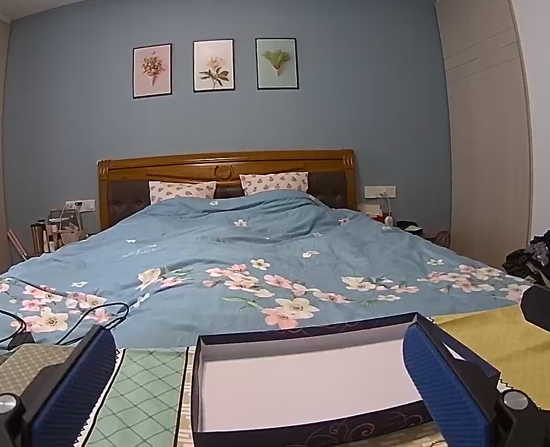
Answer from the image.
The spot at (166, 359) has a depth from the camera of 0.412m.
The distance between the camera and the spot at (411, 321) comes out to 0.467m.
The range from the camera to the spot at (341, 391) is 0.347m.
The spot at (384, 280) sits 1.027m from the camera.
